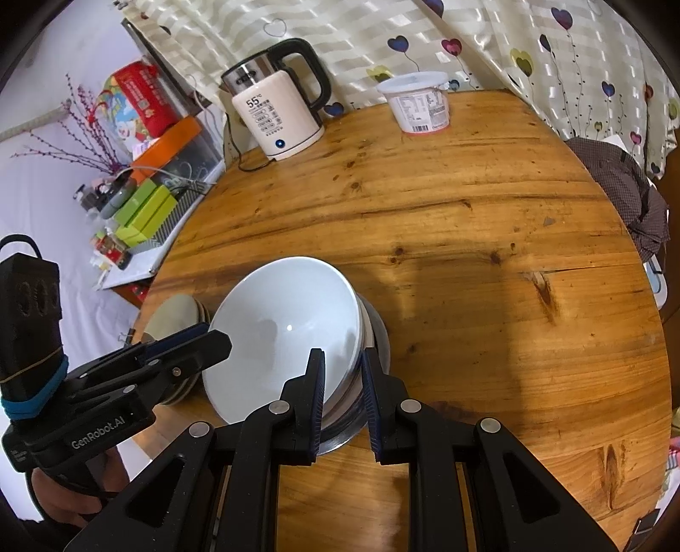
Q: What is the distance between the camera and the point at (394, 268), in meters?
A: 0.232
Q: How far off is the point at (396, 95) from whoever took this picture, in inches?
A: 11.7
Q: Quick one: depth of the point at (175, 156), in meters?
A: 0.602
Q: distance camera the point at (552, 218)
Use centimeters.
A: 18.6
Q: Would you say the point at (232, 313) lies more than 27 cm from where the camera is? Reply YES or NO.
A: NO
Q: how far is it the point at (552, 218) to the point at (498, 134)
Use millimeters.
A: 189
